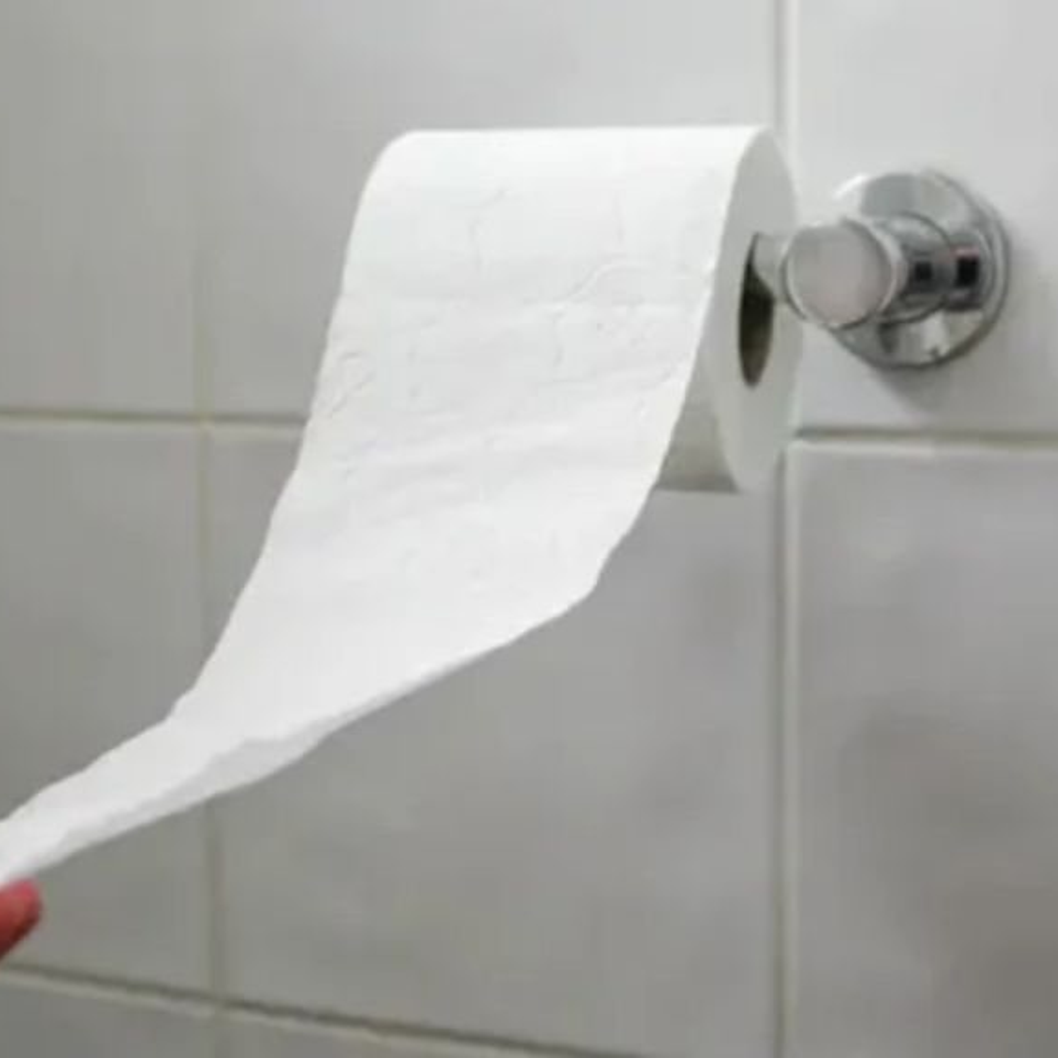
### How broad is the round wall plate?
5.5 cm

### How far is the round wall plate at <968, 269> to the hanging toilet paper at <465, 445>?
15.8 cm

